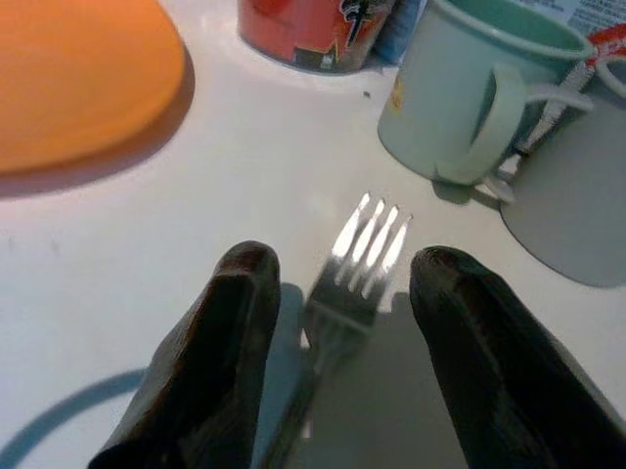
the point at (328, 74) range from camera: 280 mm.
camera-to-fork located at (366, 250) distance: 172 mm.
the point at (569, 177)/the point at (499, 349) farther from lens: The point at (569, 177).
the point at (597, 125) distance from lens: 164 mm.
estimated depth of the point at (396, 23): 298 mm.
the point at (576, 116) depth (from camera): 173 mm.
the point at (328, 74) → the fork located at (366, 250) length: 161 mm.
the point at (433, 86) depth value: 193 mm.
